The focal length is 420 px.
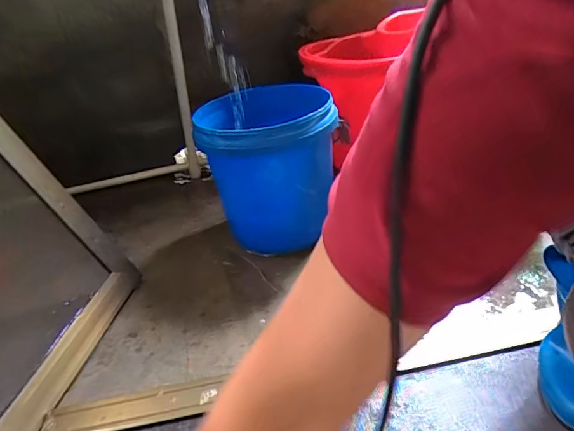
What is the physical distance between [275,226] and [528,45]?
66.3cm

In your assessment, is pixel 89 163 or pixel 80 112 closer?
pixel 80 112

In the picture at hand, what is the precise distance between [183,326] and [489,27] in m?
0.64

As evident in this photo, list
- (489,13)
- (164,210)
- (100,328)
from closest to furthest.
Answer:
(489,13) < (100,328) < (164,210)

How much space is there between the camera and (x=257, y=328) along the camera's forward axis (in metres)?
0.67

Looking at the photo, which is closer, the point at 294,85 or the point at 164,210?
the point at 294,85

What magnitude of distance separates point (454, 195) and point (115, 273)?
2.287ft

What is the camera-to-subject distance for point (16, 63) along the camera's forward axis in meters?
0.98

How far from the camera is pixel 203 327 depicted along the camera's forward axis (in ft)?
2.23

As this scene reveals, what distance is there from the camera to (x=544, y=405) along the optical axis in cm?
48.4

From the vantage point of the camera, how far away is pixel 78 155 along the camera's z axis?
1.18m

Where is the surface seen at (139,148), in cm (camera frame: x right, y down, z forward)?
(-42.2, -19.1, 118.6)

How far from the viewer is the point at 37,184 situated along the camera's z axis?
0.67m

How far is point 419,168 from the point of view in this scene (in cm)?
16.1

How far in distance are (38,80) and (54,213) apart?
0.52 meters

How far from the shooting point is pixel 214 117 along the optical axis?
846mm

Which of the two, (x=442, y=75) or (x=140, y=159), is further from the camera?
(x=140, y=159)

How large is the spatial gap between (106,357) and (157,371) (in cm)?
9.3

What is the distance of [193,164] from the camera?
1.29 m

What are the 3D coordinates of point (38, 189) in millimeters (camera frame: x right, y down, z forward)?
(-399, -42, 667)

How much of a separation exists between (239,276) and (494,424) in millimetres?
458

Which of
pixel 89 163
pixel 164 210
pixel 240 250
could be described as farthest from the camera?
pixel 89 163

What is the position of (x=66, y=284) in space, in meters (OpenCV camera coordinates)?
(-0.387, 0.121, 0.731)
